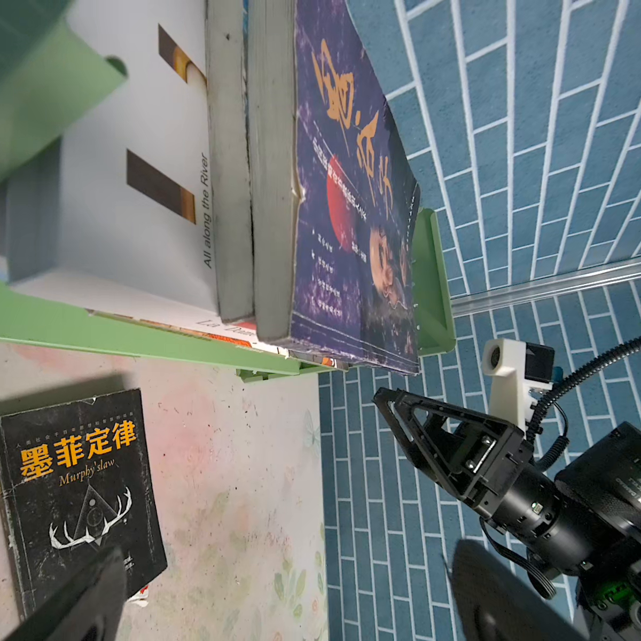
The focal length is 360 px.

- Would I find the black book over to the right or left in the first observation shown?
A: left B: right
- A
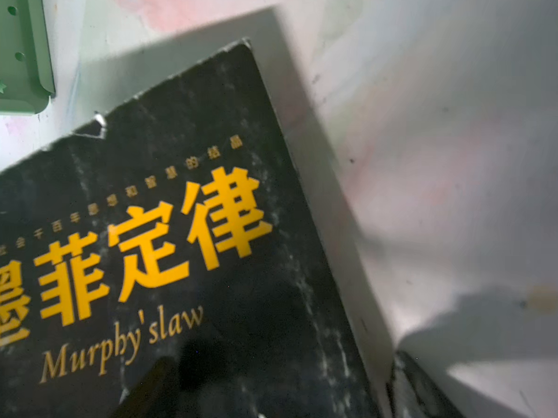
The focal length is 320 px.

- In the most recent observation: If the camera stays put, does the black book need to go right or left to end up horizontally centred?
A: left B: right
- B
